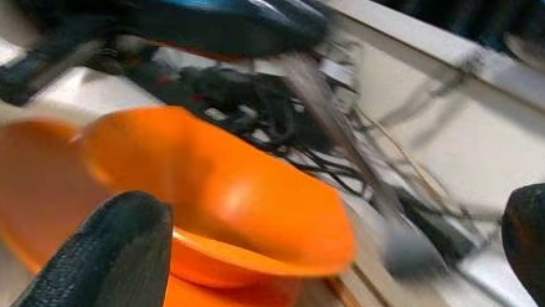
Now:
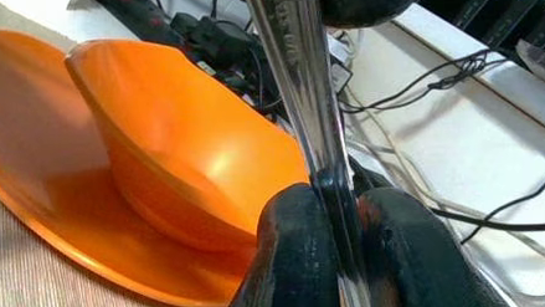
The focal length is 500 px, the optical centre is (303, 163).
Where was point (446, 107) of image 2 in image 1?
[454, 111]
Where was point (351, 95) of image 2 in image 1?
[362, 114]
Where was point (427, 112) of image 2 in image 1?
[437, 119]
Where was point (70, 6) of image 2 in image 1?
[83, 83]
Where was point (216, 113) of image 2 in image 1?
[224, 159]
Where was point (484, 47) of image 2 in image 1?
[480, 49]
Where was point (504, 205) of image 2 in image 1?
hidden
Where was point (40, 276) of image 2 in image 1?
out of view
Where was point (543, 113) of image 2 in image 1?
out of view
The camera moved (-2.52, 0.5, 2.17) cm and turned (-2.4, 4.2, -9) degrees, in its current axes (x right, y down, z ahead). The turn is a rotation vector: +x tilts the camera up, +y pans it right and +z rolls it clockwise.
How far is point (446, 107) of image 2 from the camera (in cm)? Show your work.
Same point in image 1: (454, 111)
Lens distortion: small
Corrected for the turn = (454, 111) rotated by (2.4, -4.2, 9) degrees = (423, 112)
Disparity in x = 423 - 446 = -23 px
Pixels from centre = 423 - 303 = 120 px
Depth = (focal length · move right - pixels from centre · move ahead) / disparity = (500 · (-2.52) - 120 · 2.17) / (-23) = (-1260 - 260.4) / (-23) = -1520.4 / (-23) = 66.1 cm
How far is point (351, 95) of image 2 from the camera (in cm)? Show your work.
Same point in image 1: (362, 114)
Lens distortion: small
Corrected for the turn = (362, 114) rotated by (2.4, -4.2, 9) degrees = (334, 100)
Disparity in x = 334 - 351 = -17 px
Pixels from centre = 334 - 303 = 31 px
Depth = (focal length · move right - pixels from centre · move ahead) / disparity = (500 · (-2.52) - 31 · 2.17) / (-17) = (-1260 - 67.27) / (-17) = -1327.27 / (-17) = 78.1 cm
